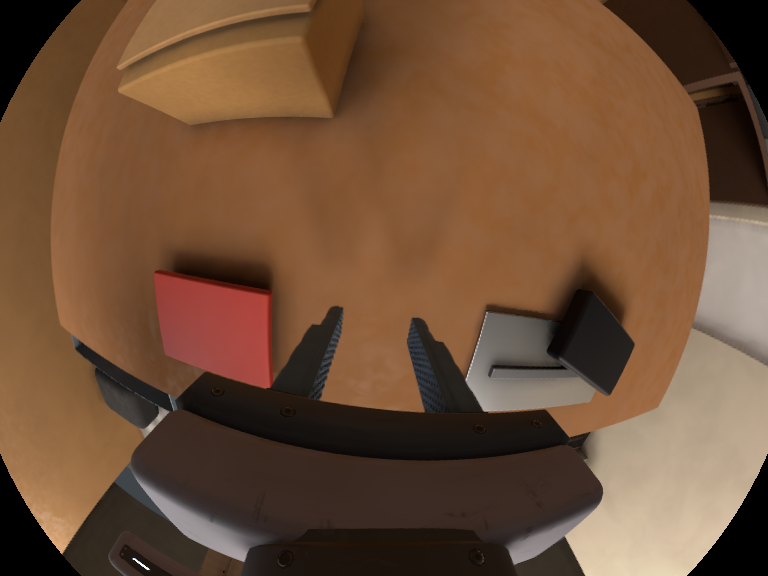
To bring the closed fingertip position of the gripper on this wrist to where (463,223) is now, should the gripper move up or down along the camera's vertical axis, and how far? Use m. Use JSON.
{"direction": "up", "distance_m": 0.092}

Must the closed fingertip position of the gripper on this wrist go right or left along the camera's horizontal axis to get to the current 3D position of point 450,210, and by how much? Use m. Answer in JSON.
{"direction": "right", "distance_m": 0.069}

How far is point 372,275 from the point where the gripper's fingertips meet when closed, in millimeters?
52

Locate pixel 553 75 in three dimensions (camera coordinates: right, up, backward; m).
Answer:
(0.213, 0.267, -0.183)

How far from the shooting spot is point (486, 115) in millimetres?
201

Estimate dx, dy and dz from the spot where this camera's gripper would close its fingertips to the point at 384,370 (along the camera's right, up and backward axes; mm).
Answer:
(7, -56, -52)

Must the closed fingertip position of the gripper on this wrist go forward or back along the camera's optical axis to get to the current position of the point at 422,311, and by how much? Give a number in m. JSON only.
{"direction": "forward", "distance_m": 0.038}

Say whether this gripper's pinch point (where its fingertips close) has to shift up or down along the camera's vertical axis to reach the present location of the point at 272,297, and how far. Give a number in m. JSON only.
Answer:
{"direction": "up", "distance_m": 0.022}

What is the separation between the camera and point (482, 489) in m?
0.043

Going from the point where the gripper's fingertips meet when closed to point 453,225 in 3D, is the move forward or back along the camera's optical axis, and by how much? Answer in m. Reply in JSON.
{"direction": "forward", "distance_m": 0.020}

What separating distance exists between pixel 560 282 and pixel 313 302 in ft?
0.899

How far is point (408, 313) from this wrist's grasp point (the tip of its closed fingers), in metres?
0.049

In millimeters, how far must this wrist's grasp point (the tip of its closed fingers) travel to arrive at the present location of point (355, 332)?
48

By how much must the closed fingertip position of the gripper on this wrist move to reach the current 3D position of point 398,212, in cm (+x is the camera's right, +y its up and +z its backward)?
(2.0, 10.0, -1.6)

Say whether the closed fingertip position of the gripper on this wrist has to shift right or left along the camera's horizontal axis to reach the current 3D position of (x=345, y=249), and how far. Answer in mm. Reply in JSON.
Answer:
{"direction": "left", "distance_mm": 29}

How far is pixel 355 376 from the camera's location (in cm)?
25.9

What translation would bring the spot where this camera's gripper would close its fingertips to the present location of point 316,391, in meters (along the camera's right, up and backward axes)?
(-0.024, -0.016, 0.100)

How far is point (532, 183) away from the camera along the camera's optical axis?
0.217m

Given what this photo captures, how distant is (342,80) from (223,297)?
240mm

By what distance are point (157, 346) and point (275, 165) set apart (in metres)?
0.296
